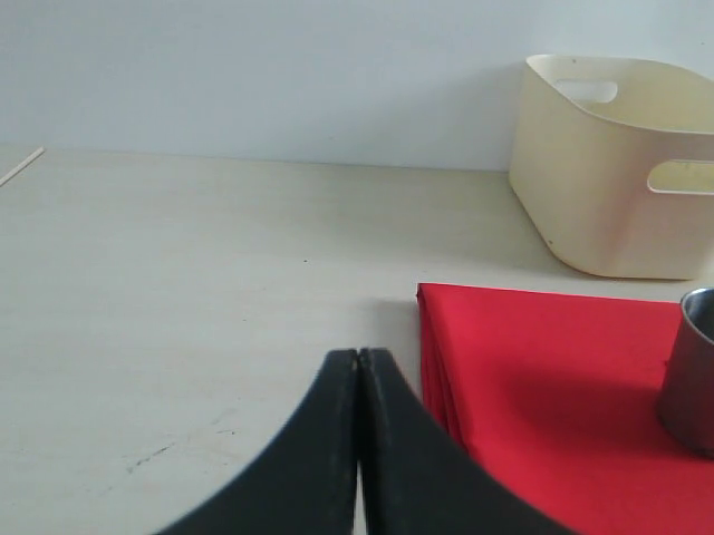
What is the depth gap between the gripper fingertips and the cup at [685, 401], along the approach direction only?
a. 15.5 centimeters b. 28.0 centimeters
a
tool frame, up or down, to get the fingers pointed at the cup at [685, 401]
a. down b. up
a
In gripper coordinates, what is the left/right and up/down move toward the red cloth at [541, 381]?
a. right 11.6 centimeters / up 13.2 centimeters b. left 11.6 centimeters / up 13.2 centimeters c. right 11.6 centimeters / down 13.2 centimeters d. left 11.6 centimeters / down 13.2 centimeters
c
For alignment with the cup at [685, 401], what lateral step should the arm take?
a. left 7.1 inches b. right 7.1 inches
b
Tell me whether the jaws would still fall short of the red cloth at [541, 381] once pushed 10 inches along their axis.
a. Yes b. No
b
